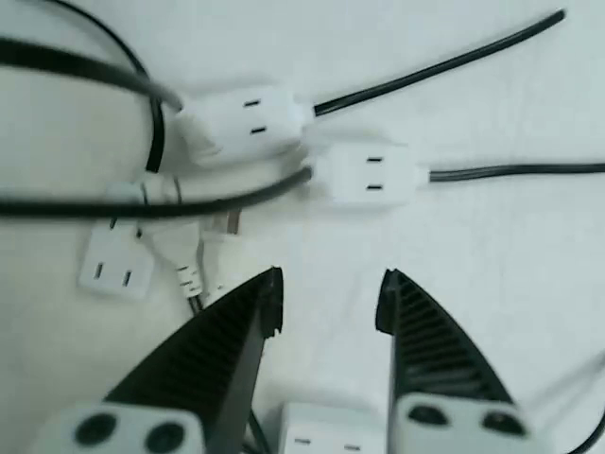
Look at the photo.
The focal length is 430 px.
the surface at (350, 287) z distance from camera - 20.3 centimetres
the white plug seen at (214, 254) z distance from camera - 20.1 centimetres
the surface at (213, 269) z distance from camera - 20.1 centimetres
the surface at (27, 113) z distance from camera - 19.8 centimetres
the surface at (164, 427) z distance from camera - 7.3 centimetres
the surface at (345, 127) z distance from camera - 20.0 centimetres
